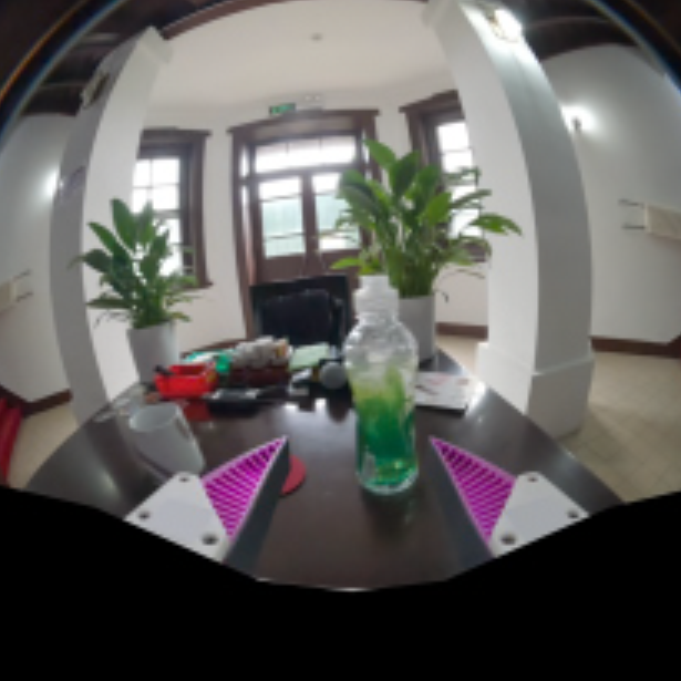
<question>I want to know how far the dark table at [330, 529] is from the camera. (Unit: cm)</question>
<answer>24.1 cm</answer>
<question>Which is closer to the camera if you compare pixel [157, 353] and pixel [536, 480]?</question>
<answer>pixel [536, 480]</answer>
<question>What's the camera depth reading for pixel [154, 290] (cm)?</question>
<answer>61.8 cm</answer>
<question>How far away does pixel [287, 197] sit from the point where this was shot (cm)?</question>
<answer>327.7 cm</answer>
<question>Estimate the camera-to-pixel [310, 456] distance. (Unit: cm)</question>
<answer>36.0 cm</answer>
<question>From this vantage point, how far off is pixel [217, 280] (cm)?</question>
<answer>326.6 cm</answer>
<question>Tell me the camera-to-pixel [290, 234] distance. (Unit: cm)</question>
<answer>342.2 cm</answer>
